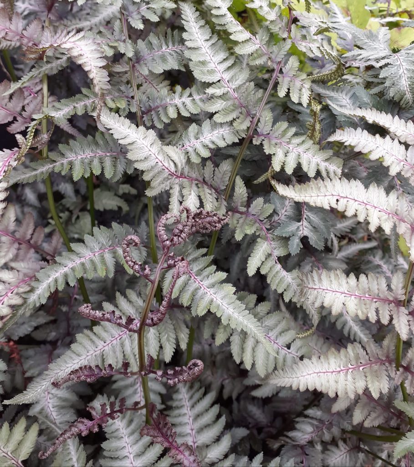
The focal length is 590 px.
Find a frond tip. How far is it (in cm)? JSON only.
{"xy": [338, 373], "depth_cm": 47.1}
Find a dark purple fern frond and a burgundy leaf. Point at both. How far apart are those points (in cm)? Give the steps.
Dark purple fern frond: at (91, 424), depth: about 43.7 cm
Burgundy leaf: at (109, 318), depth: about 42.6 cm
Difference in the image plane: about 8.3 cm
Depth difference = 43.7 - 42.6 = 1.1 cm
Straight-line distance = sqrt(difference in the image plane^2 + depth difference^2) = sqrt(8.3^2 + 1.1^2) = 8.4 cm
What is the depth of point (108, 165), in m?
0.512
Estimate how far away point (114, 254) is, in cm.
51.8
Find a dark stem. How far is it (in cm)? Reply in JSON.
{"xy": [237, 168], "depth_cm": 52.0}
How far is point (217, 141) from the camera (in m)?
0.505
